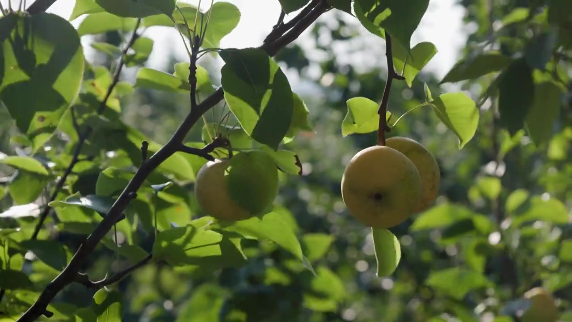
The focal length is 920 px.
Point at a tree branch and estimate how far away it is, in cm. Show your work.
Pixel: (83, 134)
Edges: (34, 239), (138, 19)
Span in the image = √((138 - 34)² + (239 - 19)²) = 243 px
Physical span ≈ 27.1 cm
Depth = focal length × physical span / span in the image = 920 × 27.1 / 243 = 102.6 cm
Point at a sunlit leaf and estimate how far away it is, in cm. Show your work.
Pixel: (257, 94)
Edges: (237, 49), (279, 143)
Span in the image = √((279 - 237)² + (143 - 49)²) = 103 px
Physical span ≈ 8.1 cm
Depth = focal length × physical span / span in the image = 920 × 8.1 / 103 = 72.3 cm
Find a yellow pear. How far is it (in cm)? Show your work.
Pixel: (381, 187)
Edges: (365, 148), (396, 224)
Span in the image = √((396 - 365)² + (224 - 148)²) = 82 px
Physical span ≈ 6.8 cm
Depth = focal length × physical span / span in the image = 920 × 6.8 / 82 = 76.3 cm
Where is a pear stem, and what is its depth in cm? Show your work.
Pixel: (386, 92)
Edges: (381, 145), (386, 30)
Span in the image = √((386 - 381)² + (145 - 30)²) = 115 px
Physical span ≈ 9.8 cm
Depth = focal length × physical span / span in the image = 920 × 9.8 / 115 = 78.4 cm
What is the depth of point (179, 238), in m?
0.813
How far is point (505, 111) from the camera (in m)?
0.926
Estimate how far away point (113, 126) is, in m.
0.989
